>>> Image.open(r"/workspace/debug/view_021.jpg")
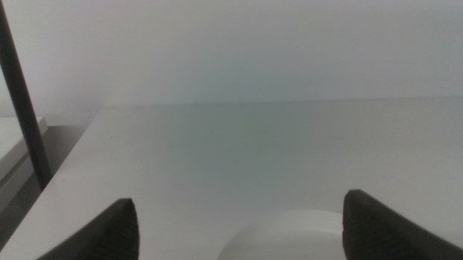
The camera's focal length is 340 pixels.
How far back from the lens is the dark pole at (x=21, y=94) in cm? Around 41.9 cm
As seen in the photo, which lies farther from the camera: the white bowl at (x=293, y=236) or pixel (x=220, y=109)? Pixel (x=220, y=109)
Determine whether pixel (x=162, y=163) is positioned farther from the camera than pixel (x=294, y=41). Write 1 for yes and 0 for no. 0
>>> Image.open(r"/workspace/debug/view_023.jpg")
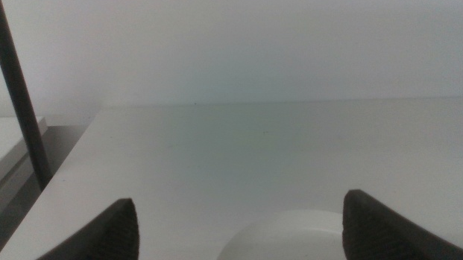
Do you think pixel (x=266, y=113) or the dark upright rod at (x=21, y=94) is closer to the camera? The dark upright rod at (x=21, y=94)
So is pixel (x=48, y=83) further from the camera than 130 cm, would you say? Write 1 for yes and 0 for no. 0
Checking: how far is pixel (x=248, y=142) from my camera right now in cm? Around 52.8 cm
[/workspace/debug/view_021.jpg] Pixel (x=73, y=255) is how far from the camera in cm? Around 8.1 cm
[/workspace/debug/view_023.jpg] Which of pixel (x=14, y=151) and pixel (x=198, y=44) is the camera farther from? Pixel (x=198, y=44)
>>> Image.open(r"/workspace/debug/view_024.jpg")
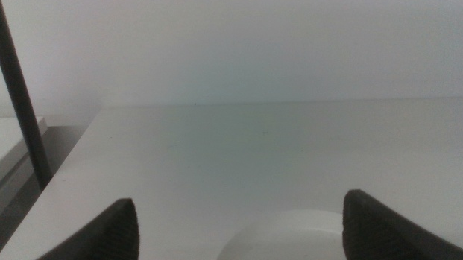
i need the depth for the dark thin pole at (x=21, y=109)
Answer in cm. Around 42.1 cm
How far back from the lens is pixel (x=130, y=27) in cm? Around 58.9 cm
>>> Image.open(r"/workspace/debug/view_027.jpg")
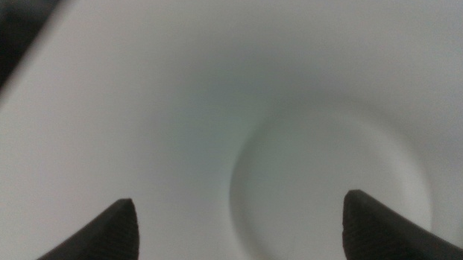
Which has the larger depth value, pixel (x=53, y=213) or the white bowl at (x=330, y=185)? The white bowl at (x=330, y=185)
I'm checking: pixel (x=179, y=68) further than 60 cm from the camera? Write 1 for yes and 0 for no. 0
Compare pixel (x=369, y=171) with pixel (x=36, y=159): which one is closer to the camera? Pixel (x=36, y=159)
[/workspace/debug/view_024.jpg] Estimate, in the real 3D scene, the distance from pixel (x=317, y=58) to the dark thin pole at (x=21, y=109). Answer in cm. Around 47.5 cm
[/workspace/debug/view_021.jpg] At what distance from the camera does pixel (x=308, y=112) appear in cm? Around 63.0 cm
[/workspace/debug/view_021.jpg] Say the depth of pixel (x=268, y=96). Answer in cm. Around 65.3 cm
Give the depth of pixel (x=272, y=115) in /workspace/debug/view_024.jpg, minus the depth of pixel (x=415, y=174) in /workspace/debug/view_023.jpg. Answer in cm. 17.2 cm
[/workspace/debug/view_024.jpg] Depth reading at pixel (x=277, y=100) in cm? Around 65.6 cm
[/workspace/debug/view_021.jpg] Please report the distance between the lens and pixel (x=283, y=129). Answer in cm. Around 56.8 cm
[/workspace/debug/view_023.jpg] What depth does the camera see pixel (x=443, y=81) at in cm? Around 64.8 cm
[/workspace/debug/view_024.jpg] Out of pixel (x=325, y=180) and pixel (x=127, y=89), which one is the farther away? Pixel (x=127, y=89)
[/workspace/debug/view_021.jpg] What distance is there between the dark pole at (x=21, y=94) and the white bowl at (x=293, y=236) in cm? Around 36.5 cm
